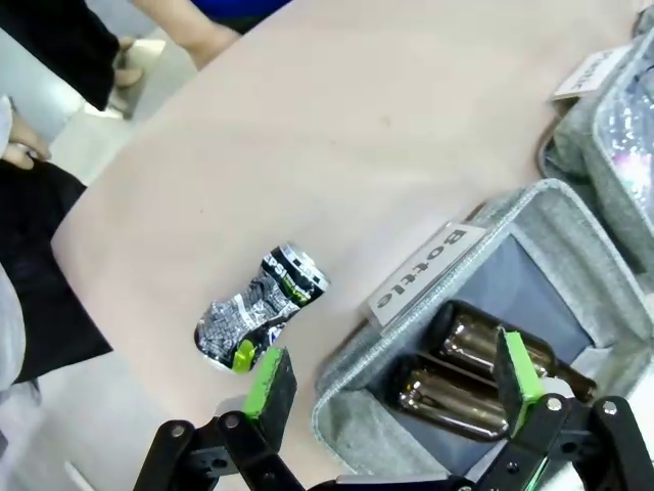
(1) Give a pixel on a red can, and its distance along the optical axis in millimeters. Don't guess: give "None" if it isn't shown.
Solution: None
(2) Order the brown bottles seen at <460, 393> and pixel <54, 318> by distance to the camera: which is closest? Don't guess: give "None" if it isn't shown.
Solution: brown bottles seen at <460, 393>
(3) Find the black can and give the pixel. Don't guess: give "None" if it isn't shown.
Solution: <261, 308>
